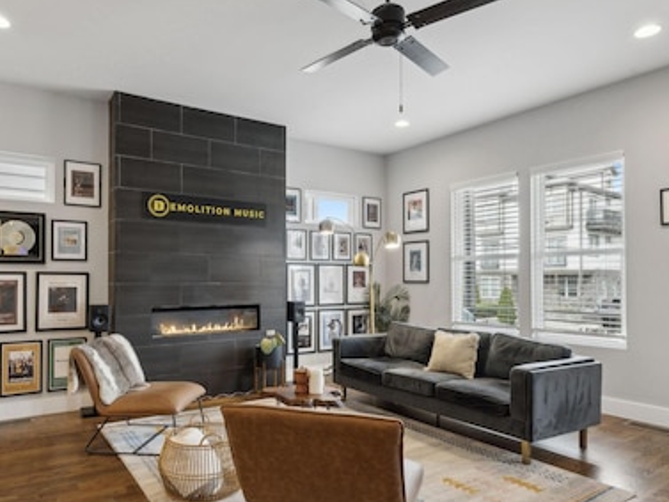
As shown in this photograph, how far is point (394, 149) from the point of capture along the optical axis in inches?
279

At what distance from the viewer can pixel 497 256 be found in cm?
582

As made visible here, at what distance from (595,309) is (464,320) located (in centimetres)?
161

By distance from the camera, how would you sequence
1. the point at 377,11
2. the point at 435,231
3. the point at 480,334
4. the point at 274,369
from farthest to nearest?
the point at 435,231, the point at 274,369, the point at 480,334, the point at 377,11

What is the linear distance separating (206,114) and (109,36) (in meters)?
1.64

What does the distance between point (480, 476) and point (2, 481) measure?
3.04 metres

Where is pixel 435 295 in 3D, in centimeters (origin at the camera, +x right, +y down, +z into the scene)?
(132, 60, 648)

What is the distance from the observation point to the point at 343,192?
6.84 m

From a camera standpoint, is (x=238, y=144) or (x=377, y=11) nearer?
(x=377, y=11)

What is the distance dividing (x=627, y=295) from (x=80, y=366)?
472cm

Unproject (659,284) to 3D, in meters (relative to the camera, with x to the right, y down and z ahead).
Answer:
(2.84, 0.31, 4.44)

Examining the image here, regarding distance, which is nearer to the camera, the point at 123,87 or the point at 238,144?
the point at 123,87

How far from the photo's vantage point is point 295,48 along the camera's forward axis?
157 inches

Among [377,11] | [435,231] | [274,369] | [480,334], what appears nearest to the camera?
[377,11]

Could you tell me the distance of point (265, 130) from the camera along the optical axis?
5.76 meters

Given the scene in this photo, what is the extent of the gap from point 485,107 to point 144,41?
11.2 ft

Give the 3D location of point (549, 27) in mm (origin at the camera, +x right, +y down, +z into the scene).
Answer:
(1542, -1601, 3752)

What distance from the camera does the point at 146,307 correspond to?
4793 mm

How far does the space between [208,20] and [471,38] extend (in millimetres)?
1943

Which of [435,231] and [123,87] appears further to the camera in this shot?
[435,231]

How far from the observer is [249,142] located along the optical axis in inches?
222

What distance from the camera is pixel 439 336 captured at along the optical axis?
463cm

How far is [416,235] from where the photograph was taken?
6800 millimetres
